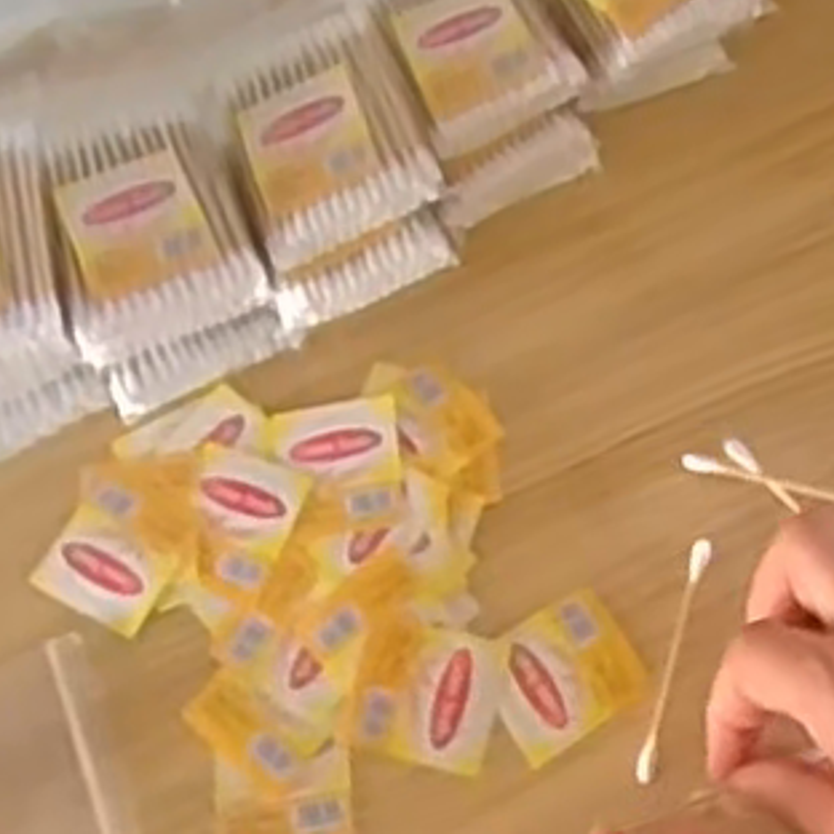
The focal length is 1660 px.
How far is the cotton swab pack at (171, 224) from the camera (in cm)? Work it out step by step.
Edges: (88, 122), (171, 342)
Physical size ≈ 7.3 cm
Size in pixels = √((171 − 88)² + (342 − 122)²) = 235 px
Depth = focal length × physical size ÷ size in pixels = 1660 × 7.3 ÷ 235 = 51.6 cm
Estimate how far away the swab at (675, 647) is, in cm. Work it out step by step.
Edges: (705, 538), (641, 784)
Physical size ≈ 7.6 cm
Size in pixels = √((705 − 641)² + (784 − 538)²) = 254 px
Depth = focal length × physical size ÷ size in pixels = 1660 × 7.6 ÷ 254 = 49.7 cm
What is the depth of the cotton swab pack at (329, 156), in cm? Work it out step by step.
Edges: (272, 23), (363, 236)
Physical size ≈ 7.4 cm
Size in pixels = √((363 − 272)² + (236 − 23)²) = 232 px
Depth = focal length × physical size ÷ size in pixels = 1660 × 7.4 ÷ 232 = 52.9 cm
